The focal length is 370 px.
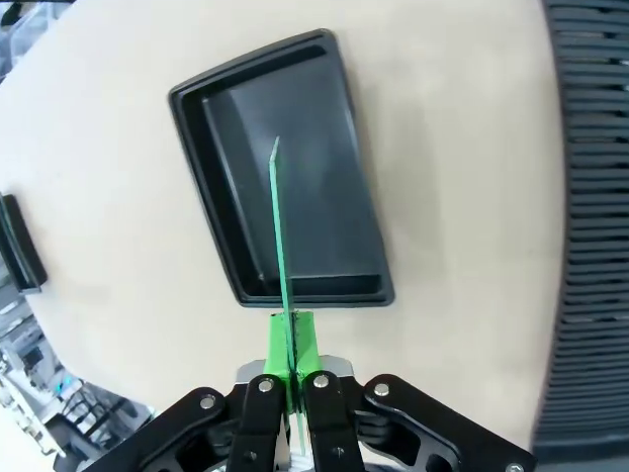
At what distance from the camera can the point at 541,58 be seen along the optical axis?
178 millimetres

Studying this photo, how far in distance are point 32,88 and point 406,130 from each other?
0.466 metres

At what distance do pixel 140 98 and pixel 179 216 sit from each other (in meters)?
0.119

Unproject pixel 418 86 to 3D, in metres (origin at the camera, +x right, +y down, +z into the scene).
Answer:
(0.066, -0.096, 0.216)

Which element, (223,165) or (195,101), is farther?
(223,165)

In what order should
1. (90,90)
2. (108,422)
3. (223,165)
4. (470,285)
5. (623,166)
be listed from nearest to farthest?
1. (623,166)
2. (470,285)
3. (223,165)
4. (90,90)
5. (108,422)

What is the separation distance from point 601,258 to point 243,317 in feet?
1.033

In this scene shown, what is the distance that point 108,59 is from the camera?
292 millimetres

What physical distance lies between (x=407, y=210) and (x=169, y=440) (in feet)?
0.695

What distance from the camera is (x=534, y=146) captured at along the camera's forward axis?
0.661 ft

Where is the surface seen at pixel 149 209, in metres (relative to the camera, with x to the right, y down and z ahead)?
(-0.167, -0.027, 0.345)

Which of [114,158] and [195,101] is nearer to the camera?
[195,101]

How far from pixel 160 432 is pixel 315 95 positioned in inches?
8.75

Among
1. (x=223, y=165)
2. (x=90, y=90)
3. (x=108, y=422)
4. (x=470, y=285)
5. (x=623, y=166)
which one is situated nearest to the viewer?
(x=623, y=166)

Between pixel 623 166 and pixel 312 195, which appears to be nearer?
pixel 623 166

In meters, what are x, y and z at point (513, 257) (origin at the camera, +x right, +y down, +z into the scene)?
(0.141, 0.014, 0.234)

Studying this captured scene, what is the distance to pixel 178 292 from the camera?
37.8 cm

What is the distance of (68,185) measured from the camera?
1.272 feet

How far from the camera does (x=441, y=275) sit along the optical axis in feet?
0.854

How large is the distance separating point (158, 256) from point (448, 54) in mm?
330

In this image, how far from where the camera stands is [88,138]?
0.343 meters

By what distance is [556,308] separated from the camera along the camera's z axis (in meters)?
0.232

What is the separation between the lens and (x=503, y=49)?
18.6cm
